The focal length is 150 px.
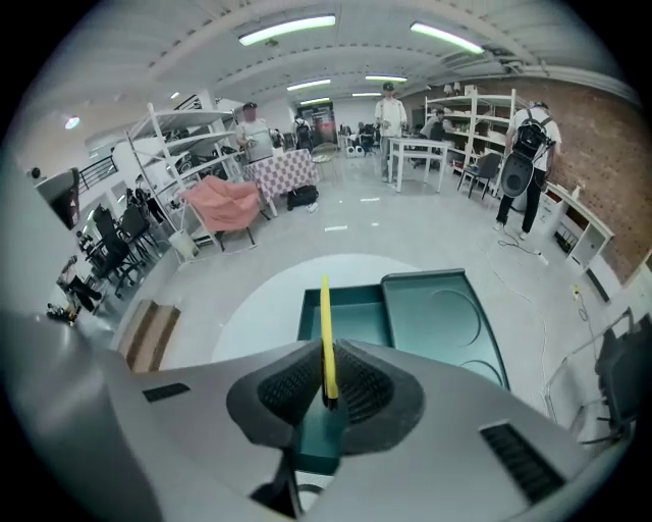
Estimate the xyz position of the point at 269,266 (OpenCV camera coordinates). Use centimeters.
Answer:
(-63.7, 2.9, 156.9)

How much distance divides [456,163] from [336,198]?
3789mm

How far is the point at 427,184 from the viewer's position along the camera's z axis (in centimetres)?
269.5

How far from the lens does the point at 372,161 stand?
14.988 feet

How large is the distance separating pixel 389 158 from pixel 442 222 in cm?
177.2

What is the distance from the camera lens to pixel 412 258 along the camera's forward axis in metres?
1.362

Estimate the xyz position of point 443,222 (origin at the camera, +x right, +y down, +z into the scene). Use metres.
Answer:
(1.468, -0.531, 1.702)

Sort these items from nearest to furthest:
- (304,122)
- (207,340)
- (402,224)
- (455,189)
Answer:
1. (207,340)
2. (402,224)
3. (455,189)
4. (304,122)

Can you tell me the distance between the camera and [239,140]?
6.396ft

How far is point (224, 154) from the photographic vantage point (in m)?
2.771

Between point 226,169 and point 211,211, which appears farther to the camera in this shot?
point 226,169

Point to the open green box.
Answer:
(350, 312)

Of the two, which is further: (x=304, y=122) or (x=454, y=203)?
(x=304, y=122)

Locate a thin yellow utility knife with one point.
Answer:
(324, 331)

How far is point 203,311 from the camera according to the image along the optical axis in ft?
4.150

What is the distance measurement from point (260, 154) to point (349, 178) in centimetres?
198.9

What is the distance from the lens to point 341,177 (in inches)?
135.81

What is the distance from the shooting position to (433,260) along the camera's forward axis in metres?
1.305

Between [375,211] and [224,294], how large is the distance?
211.1 cm
